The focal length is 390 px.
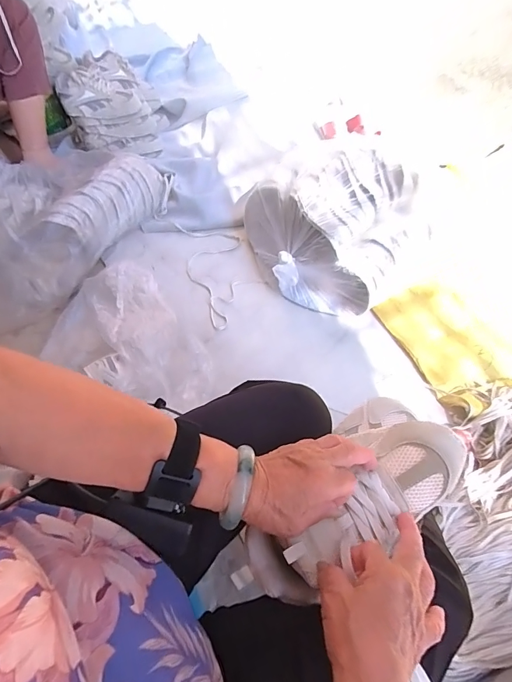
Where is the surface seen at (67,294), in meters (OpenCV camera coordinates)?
(-0.460, -0.113, 0.943)

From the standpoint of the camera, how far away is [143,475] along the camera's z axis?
0.279 m

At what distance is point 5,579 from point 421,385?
81.7 centimetres

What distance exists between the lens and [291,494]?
0.307m

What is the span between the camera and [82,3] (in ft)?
5.432

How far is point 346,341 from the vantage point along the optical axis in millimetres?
923

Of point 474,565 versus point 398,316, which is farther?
point 398,316

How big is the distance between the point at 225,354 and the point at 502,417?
23.10 inches

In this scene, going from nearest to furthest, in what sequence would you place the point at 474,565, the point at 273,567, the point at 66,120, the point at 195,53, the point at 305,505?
the point at 305,505
the point at 273,567
the point at 474,565
the point at 66,120
the point at 195,53

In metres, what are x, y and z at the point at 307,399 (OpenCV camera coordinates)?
(0.062, 0.071, 0.469)

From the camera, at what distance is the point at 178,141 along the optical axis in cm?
128.2

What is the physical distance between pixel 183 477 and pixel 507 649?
67.2 cm

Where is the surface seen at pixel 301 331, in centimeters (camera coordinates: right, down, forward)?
(10.9, -2.3, 93.6)

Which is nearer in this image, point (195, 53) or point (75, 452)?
point (75, 452)

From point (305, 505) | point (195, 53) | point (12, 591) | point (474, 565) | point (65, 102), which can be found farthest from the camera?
point (195, 53)

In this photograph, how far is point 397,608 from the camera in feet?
0.844

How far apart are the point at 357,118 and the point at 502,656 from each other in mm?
1384

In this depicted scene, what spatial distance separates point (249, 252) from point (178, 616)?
2.873 ft

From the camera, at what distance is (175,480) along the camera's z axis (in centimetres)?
28.3

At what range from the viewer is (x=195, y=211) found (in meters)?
1.078

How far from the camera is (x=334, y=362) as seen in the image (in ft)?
2.968

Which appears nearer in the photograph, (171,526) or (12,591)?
(12,591)

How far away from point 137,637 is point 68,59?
137.9 centimetres
